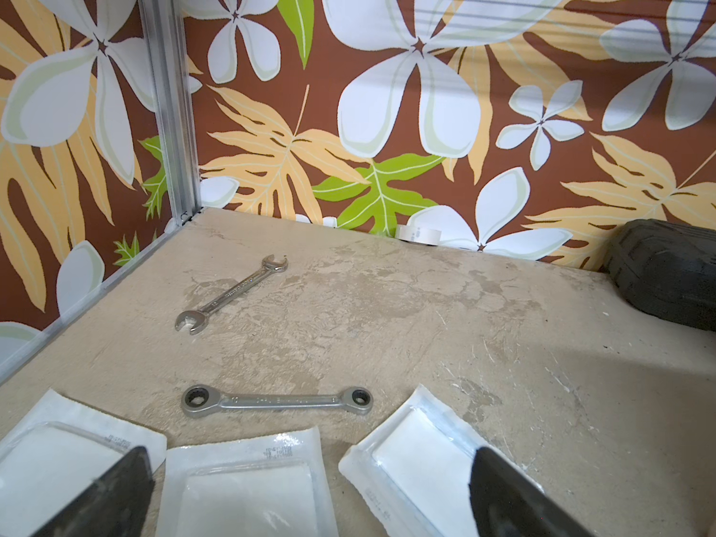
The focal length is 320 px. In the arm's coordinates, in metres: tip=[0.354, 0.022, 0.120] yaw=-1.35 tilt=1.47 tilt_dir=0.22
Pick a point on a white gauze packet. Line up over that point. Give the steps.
White gauze packet: pixel (248, 518)
Where the gripper would land: below the picture
Error right in the picture ~ -0.026 m
Error up in the picture ~ 0.031 m
Picture right, in the arm's axes = (cos(yaw), sin(yaw)) = (cos(-1.35), sin(-1.35)) = (0.219, -0.976)
Picture up, in the arm's axes = (-sin(yaw), cos(yaw)) = (0.976, 0.219)
Move = error right * picture right + error up * picture up = -0.026 * (0.219, -0.976) + 0.031 * (0.976, 0.219) = (0.025, 0.032) m
New position = tip + move = (0.354, 0.022) + (0.025, 0.032) = (0.379, 0.054) m
Length of the move = sqrt(0.025**2 + 0.032**2) = 0.041 m
Already lined up (within 0.02 m)? 0.041 >= 0.02, so no
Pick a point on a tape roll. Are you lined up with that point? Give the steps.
Tape roll: pixel (414, 234)
Where the gripper would land: below the picture
Error right in the picture ~ 0.150 m
Error up in the picture ~ 0.362 m
Picture right, in the arm's axes = (cos(yaw), sin(yaw)) = (cos(-1.35), sin(-1.35)) = (0.219, -0.976)
Picture up, in the arm's axes = (-sin(yaw), cos(yaw)) = (0.976, 0.219)
Move = error right * picture right + error up * picture up = 0.150 * (0.219, -0.976) + 0.362 * (0.976, 0.219) = (0.386, -0.067) m
New position = tip + move = (0.354, 0.022) + (0.386, -0.067) = (0.740, -0.045) m
Length of the move = sqrt(0.386**2 + (-0.067)**2) = 0.392 m
Lined up (within 0.02 m)? 0.392 >= 0.02, so no
